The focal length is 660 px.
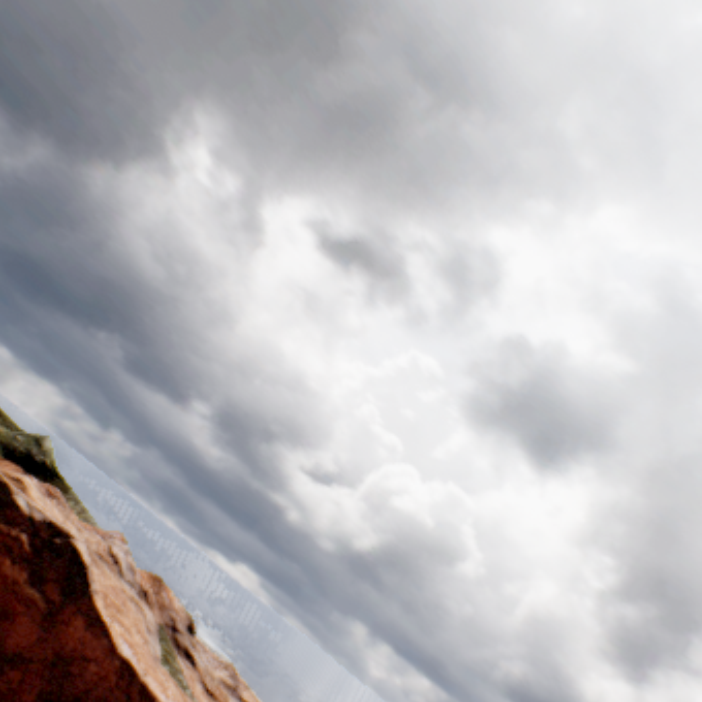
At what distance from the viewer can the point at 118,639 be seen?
3691 cm

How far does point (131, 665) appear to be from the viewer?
119 feet

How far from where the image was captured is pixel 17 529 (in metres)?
38.8

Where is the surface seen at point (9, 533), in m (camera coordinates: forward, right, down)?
(38.49, -19.17, 10.51)

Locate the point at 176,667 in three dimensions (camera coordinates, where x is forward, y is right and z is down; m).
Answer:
(50.03, -13.02, 24.15)

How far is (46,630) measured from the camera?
35.6 metres

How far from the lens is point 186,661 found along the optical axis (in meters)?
52.6

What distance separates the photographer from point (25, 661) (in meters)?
34.3

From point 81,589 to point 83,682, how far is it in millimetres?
4787

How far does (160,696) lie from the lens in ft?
122

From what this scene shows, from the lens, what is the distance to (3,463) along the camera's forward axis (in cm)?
4575

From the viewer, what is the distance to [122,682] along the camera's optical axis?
3581 cm

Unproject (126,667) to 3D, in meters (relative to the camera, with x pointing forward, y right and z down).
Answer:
(36.02, -12.00, 17.29)
